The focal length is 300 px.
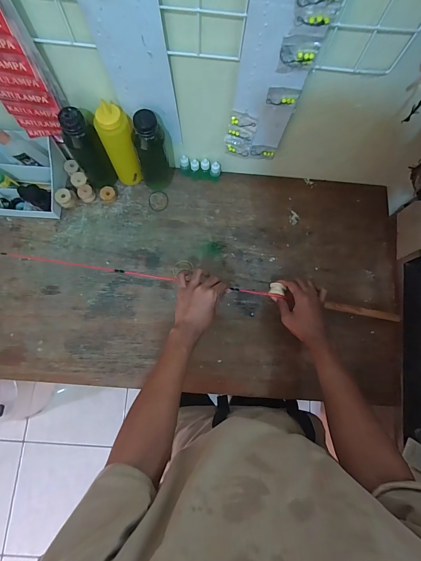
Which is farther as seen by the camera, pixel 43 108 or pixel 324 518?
pixel 43 108

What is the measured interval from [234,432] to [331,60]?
1.713ft

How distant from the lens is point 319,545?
22.6cm

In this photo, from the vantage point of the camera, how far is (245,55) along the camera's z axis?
1.333ft

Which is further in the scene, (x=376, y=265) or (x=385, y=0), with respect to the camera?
(x=376, y=265)

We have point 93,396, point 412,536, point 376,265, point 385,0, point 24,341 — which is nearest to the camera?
point 412,536

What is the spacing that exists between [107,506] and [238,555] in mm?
131

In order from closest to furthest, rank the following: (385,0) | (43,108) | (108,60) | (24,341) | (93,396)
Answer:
1. (385,0)
2. (108,60)
3. (43,108)
4. (24,341)
5. (93,396)

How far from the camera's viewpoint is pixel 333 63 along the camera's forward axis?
41.4 centimetres

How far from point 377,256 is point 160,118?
21.35 inches

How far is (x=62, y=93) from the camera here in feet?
1.674

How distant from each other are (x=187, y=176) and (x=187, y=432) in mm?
537

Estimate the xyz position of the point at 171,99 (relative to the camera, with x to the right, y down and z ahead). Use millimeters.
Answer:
(-66, -307, 504)

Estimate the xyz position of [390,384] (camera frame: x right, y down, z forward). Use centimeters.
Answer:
(37.5, 21.7, 62.0)

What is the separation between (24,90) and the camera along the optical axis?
479 mm

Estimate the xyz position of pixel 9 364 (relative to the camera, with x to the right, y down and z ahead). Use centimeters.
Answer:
(-39.4, 16.5, 58.3)

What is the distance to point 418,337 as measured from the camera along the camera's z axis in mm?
664

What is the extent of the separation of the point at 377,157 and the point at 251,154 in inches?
10.19

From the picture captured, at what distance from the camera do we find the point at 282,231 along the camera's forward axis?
2.204 feet

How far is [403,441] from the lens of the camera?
67.1 cm

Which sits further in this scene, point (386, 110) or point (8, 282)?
point (8, 282)

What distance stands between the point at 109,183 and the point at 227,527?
0.642 meters

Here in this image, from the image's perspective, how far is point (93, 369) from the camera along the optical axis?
0.593 metres
